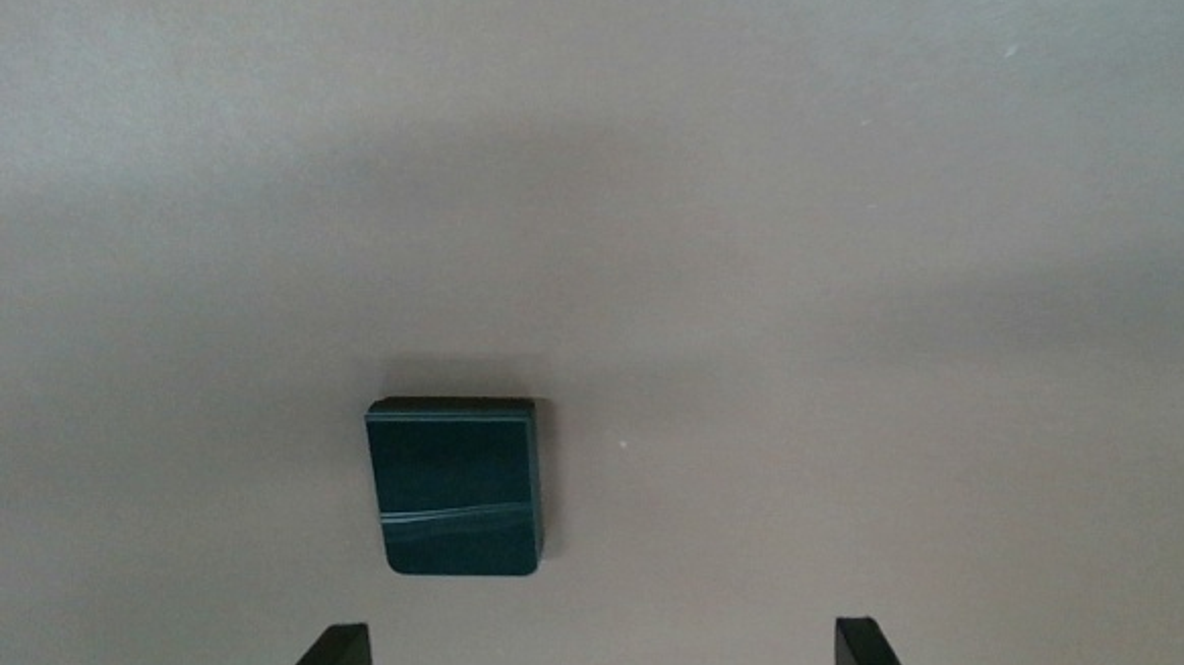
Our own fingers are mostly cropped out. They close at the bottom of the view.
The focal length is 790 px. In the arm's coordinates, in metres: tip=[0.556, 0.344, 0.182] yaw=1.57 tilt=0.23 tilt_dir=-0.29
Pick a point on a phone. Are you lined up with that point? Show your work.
Phone: at (456, 485)
Where the gripper would land: (654, 347)
Offset right in the image ≈ -0.085 m
Offset up in the image ≈ -0.057 m
Image right, in the arm's axes = (cos(yaw), sin(yaw)) = (cos(1.57), sin(1.57)) = (0.001, 1.000)
Image up, in the arm's axes = (-sin(yaw), cos(yaw)) = (-1.000, 0.001)
Move = offset right × image right + offset up × image up = -0.085 × (0.001, 1.000) + (-0.057) × (-1.000, 0.001) = (0.057, -0.085) m
New position = tip + move = (0.556, 0.344) + (0.057, -0.085) = (0.613, 0.259) m
Distance to move = √(0.057² + (-0.085)²) = 0.102 m
Lined up (within 0.02 m)? 0.102 ≥ 0.02, so no
